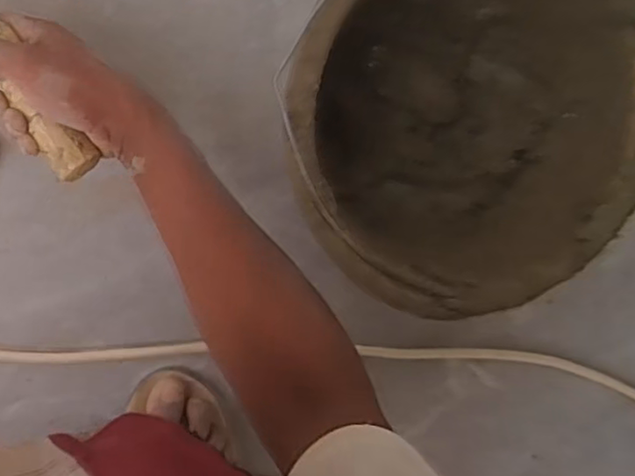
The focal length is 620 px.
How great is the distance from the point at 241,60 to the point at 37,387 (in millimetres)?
337

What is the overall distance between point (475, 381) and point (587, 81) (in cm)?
30.6

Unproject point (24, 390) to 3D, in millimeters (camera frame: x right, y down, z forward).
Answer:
(-260, 135, 518)

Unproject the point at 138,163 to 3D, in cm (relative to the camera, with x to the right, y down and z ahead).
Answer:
(-11.9, -4.9, 38.9)

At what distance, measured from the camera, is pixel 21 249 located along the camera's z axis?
494 millimetres

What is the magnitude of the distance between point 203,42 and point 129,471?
0.386 m

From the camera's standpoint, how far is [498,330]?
63.2cm

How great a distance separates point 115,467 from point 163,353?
0.346 metres

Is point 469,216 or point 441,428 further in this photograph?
point 441,428

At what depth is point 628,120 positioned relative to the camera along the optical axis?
18.24 inches

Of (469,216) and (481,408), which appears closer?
(469,216)

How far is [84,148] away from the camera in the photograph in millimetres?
386

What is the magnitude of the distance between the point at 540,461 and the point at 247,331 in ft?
1.440

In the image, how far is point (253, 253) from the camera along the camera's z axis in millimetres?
384

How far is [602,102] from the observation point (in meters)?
0.472

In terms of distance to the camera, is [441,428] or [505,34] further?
[441,428]

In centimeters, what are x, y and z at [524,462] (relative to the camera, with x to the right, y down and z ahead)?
(19.4, 22.0, 69.2)

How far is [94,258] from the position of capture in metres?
0.515

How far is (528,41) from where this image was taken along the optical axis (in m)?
0.495

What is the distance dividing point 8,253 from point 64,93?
20.4 centimetres

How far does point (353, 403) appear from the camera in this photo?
0.354 meters
